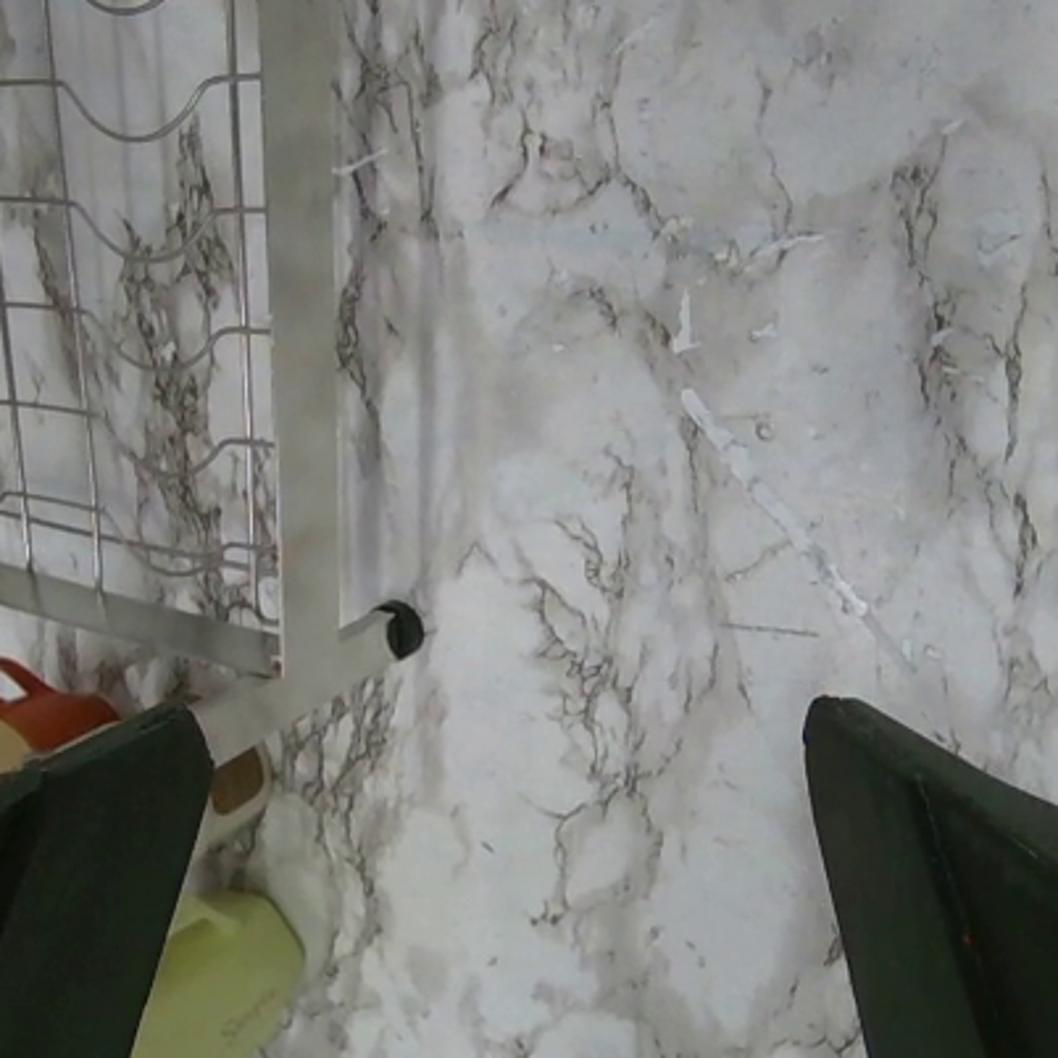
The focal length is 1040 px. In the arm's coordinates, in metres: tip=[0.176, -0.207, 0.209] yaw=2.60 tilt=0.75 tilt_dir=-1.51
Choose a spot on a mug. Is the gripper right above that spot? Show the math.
Mug: at (232, 964)
Spot straight below the gripper: (826, 492)
Error right in the image ≈ -0.231 m
Error up in the image ≈ -0.219 m
Image right, in the arm's axes = (cos(yaw), sin(yaw)) = (cos(2.60), sin(2.60)) = (-0.857, 0.516)
Image up, in the arm's axes = (-sin(yaw), cos(yaw)) = (-0.516, -0.857)
Move = error right × image right + error up × image up = -0.231 × (-0.857, 0.516) + (-0.219) × (-0.516, -0.857) = (0.311, 0.068) m
New position = tip + move = (0.176, -0.207) + (0.311, 0.068) = (0.487, -0.139) m
Distance to move = √(0.311² + 0.068²) = 0.318 m
Lined up (within 0.02 m)? 0.318 ≥ 0.02, so no
